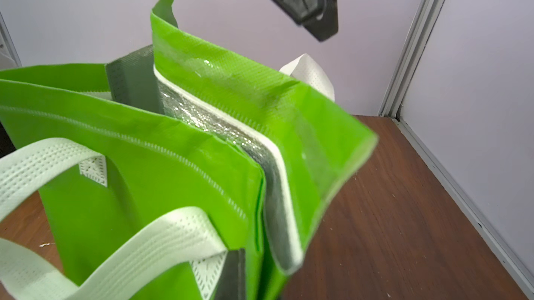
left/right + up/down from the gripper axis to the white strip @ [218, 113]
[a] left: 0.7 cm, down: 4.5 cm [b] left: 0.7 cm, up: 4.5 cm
b
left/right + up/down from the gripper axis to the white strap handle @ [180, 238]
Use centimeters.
Left: 2.0 cm, up: 1.0 cm.
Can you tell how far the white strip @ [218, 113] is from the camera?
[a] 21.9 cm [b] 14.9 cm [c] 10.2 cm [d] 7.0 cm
c
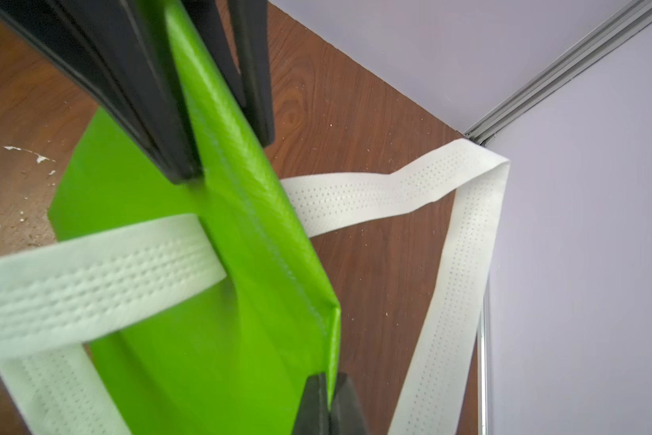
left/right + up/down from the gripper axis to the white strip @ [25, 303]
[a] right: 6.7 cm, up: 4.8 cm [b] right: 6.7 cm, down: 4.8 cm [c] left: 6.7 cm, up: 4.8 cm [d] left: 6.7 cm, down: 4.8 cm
c
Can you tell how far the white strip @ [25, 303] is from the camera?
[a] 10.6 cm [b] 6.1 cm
b
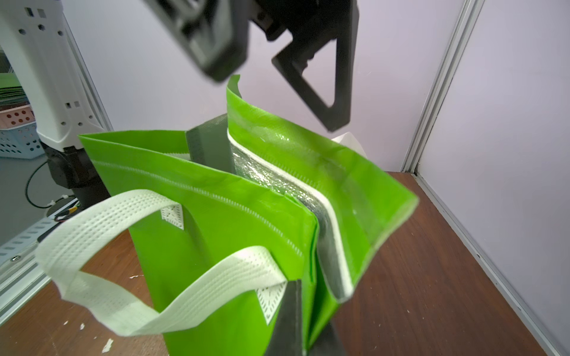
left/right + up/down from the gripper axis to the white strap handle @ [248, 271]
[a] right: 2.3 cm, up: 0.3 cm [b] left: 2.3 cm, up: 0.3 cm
b
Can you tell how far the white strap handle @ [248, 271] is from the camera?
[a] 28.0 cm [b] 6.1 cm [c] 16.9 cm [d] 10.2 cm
d
